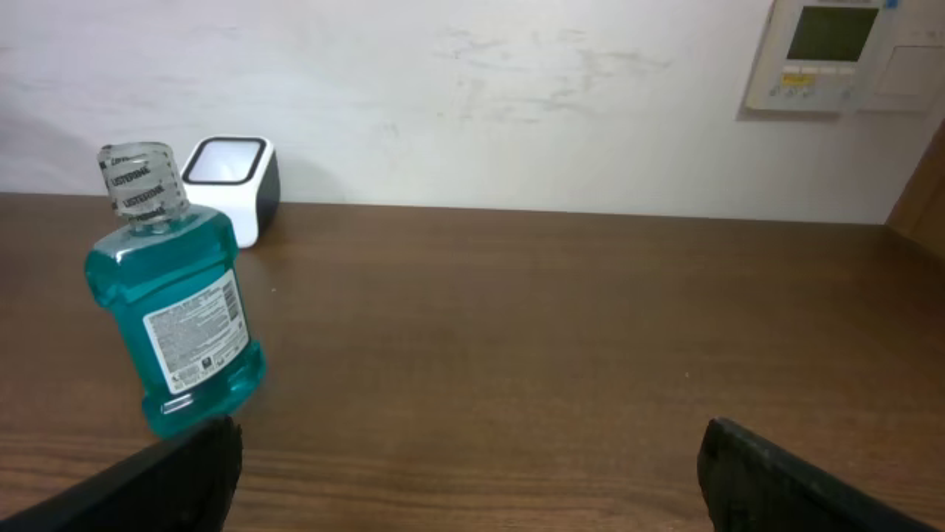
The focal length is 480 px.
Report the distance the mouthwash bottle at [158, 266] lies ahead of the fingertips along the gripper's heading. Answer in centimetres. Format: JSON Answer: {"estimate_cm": 15.1}
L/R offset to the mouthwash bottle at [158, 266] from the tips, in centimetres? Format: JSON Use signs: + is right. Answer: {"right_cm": -16.1}
